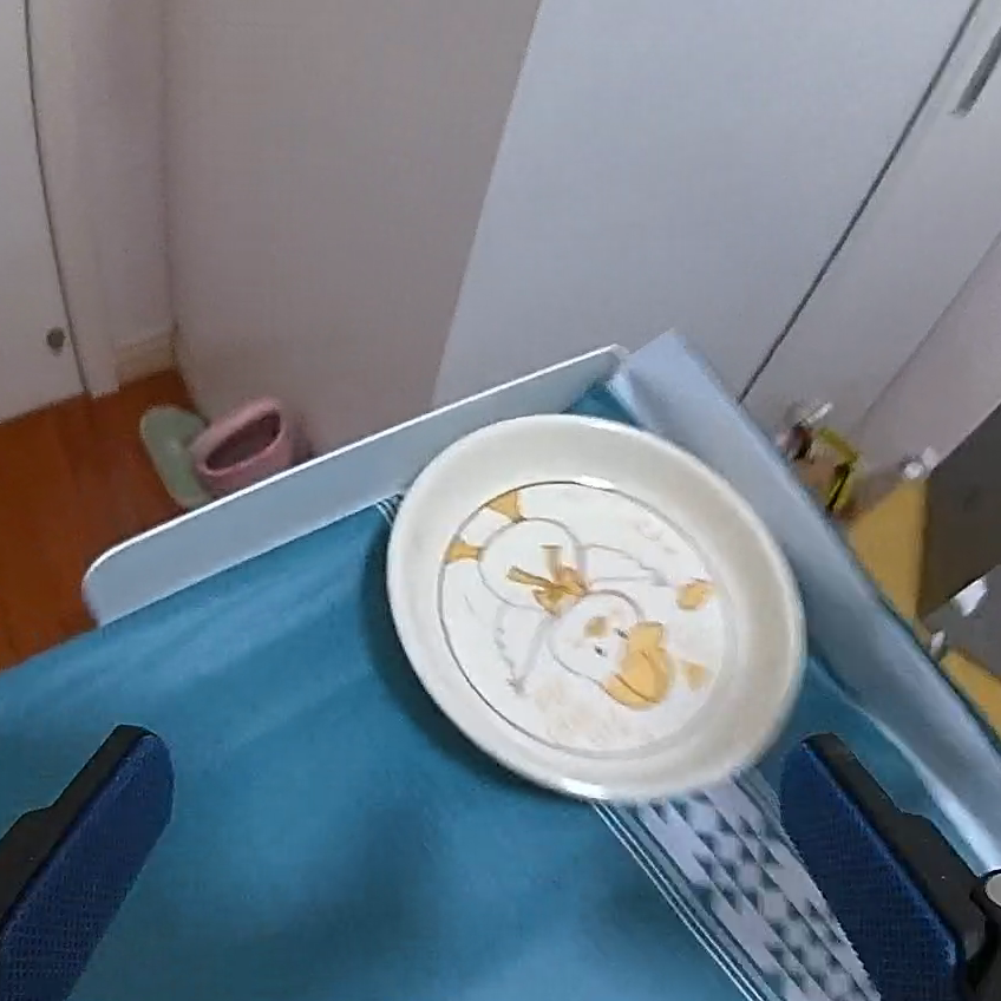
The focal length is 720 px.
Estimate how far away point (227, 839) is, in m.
0.216
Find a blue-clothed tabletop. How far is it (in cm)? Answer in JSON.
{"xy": [361, 929], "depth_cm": 21.2}
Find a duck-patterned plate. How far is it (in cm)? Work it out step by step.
Pixel: (597, 610)
Edge pixels: (456, 442), (733, 775)
Span in pixels = √((733 − 456)² + (775 − 442)²) = 433 px
Physical span ≈ 17.1 cm
Depth = focal length × physical span ÷ span in pixels = 720 × 17.1 ÷ 433 = 28.4 cm
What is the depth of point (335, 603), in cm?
27.1
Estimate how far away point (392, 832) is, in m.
0.232
